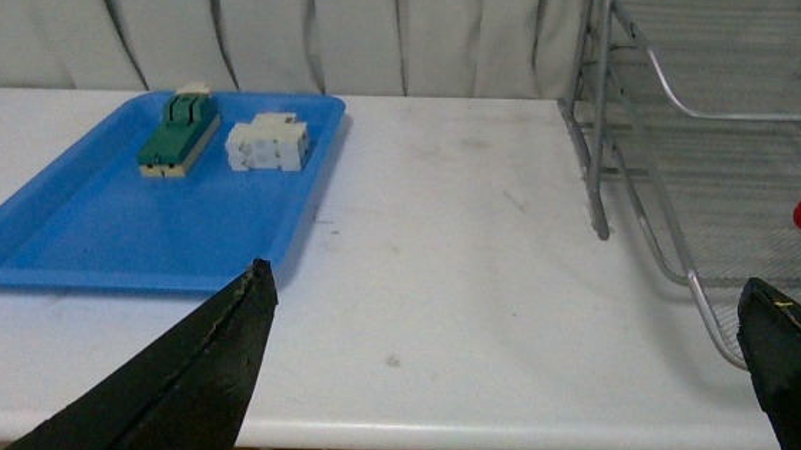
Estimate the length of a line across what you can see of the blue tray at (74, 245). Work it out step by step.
Physical span ≈ 27.6 cm
Edges: (21, 187), (312, 196)
Span in pixels = sqrt((312 - 21)^2 + (196 - 187)^2) = 291 px
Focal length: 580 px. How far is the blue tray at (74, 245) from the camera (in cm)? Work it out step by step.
Distance = focal length * physical span / span in pixels = 580 * 27.6 / 291 = 55.0 cm
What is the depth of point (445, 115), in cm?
72.3
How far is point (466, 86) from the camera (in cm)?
75.6
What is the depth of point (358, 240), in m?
0.52
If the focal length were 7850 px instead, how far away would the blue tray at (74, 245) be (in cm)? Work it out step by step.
Distance = focal length * physical span / span in pixels = 7850 * 27.6 / 291 = 744.5 cm
